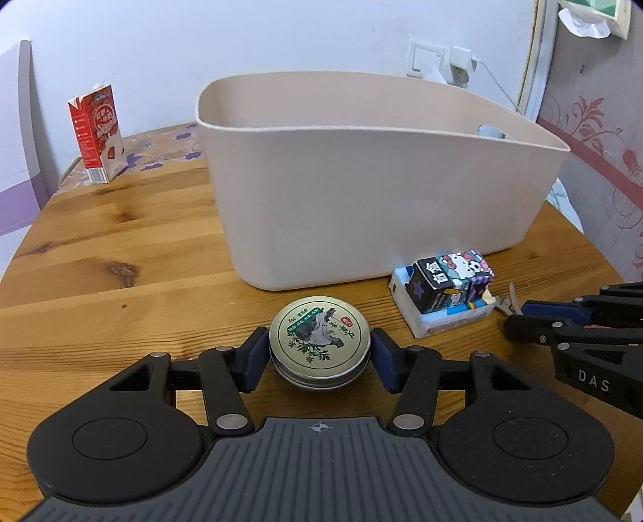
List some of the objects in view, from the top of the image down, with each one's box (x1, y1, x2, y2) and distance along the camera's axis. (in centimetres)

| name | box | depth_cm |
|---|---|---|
| white wall switch | [407, 41, 445, 79] | 50.8 |
| white power adapter | [450, 46, 477, 87] | 48.6 |
| beige plastic bin | [196, 72, 569, 290] | 13.3 |
| red milk carton | [68, 85, 127, 183] | 26.0 |
| tissue box | [405, 250, 494, 314] | 15.6 |
| tissue box | [389, 267, 495, 338] | 17.0 |

